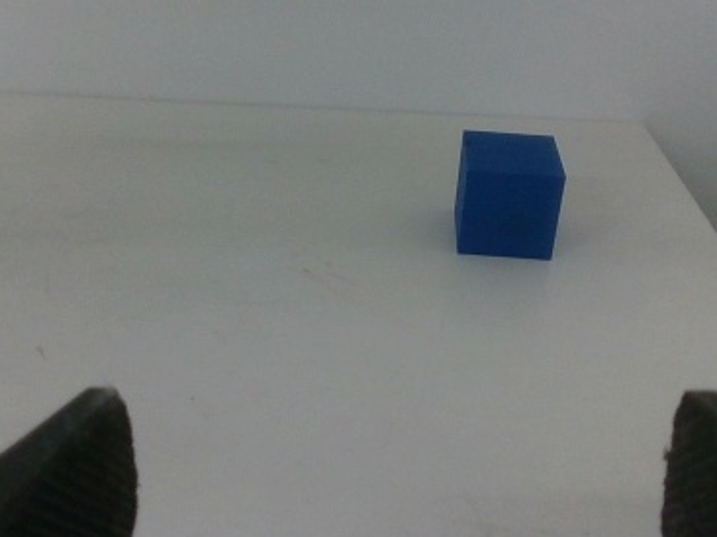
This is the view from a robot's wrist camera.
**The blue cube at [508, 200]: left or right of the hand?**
right

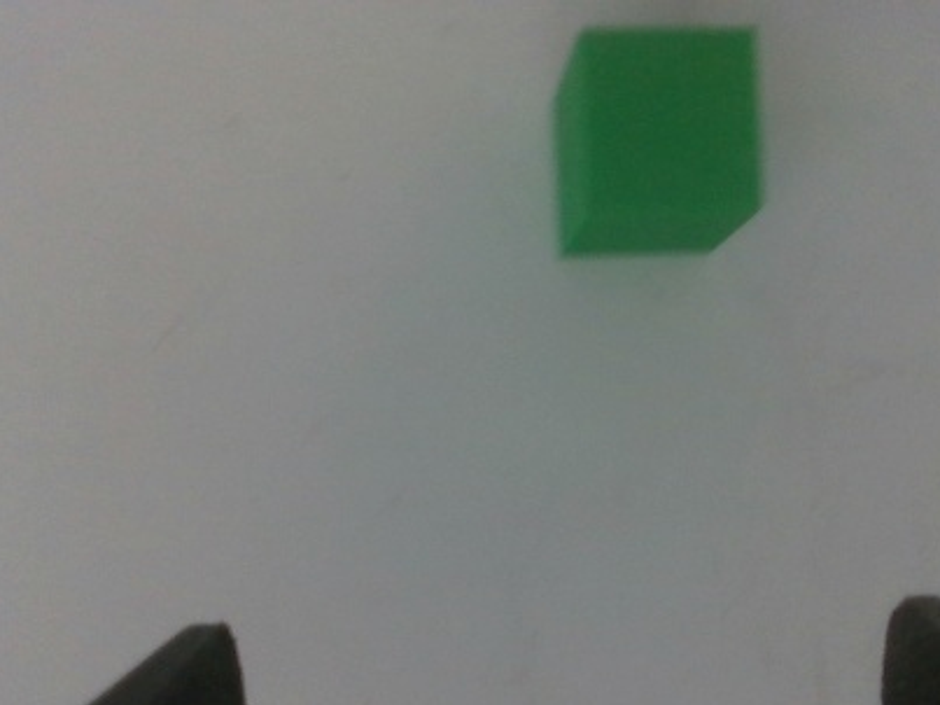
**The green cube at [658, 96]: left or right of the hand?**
right

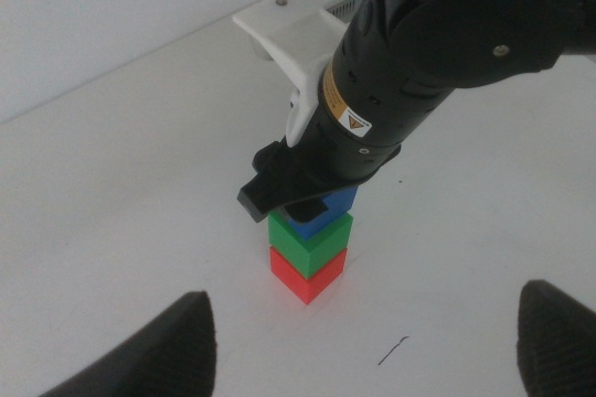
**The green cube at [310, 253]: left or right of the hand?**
left

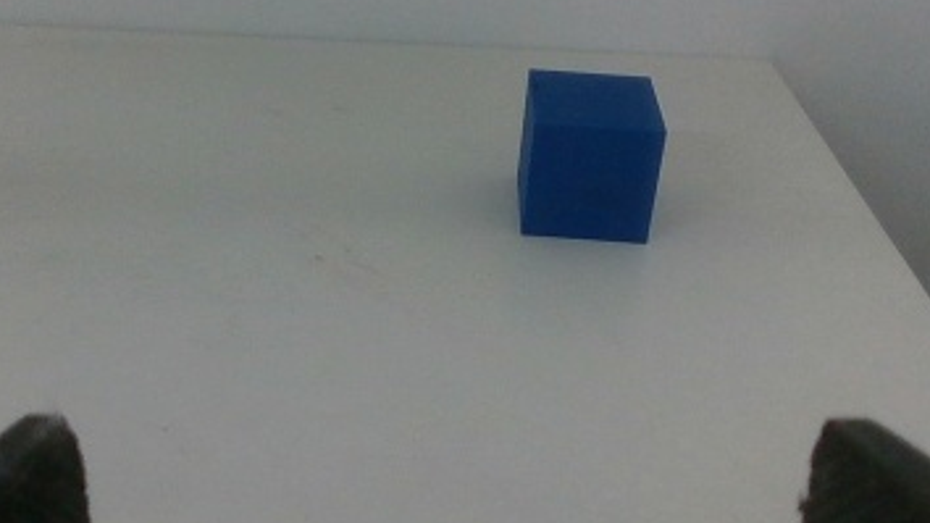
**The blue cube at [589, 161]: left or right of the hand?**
right

